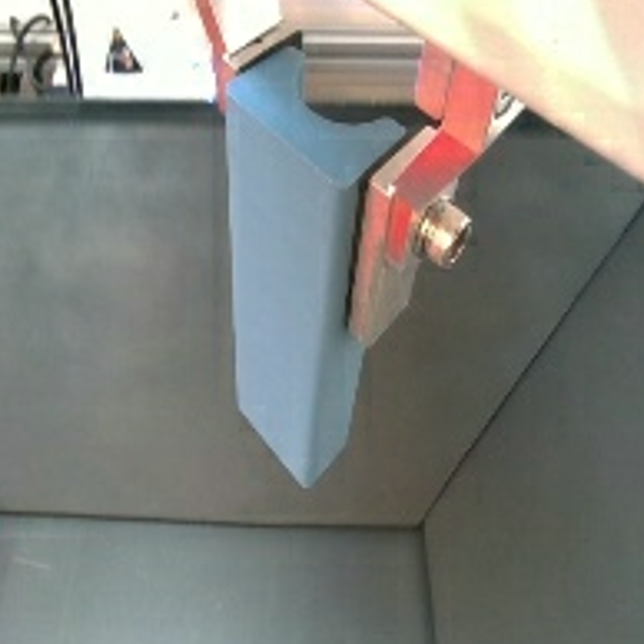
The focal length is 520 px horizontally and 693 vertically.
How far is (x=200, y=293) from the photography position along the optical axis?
350 millimetres

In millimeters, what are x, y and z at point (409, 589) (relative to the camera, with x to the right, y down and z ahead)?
(61, 140, 360)

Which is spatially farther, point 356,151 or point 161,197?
point 161,197

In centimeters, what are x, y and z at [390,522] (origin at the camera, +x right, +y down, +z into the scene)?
(4.9, 10.9, 37.5)

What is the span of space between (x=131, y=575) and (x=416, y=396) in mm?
221

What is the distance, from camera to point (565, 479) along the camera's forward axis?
0.317 m

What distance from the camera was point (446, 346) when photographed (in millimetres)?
358

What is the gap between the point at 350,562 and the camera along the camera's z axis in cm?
36.7

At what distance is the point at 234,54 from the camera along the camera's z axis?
0.129m

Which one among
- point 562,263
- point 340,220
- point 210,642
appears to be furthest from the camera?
point 562,263

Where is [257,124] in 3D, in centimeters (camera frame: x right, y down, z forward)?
(-1.5, -3.4, 12.1)

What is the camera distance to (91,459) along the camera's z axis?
0.358 meters

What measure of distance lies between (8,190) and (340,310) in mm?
303

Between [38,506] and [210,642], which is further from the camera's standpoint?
[38,506]

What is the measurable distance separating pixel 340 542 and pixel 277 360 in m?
0.243

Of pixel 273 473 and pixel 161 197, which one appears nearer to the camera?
pixel 161 197

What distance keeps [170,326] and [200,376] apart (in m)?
0.033

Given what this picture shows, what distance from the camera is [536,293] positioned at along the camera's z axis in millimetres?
357

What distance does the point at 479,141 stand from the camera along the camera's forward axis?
4.02 inches

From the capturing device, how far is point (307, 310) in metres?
0.135

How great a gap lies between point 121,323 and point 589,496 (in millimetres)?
303

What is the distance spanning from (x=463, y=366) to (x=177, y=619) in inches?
9.16

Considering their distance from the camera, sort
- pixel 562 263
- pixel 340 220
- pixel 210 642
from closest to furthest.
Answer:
pixel 340 220 < pixel 210 642 < pixel 562 263
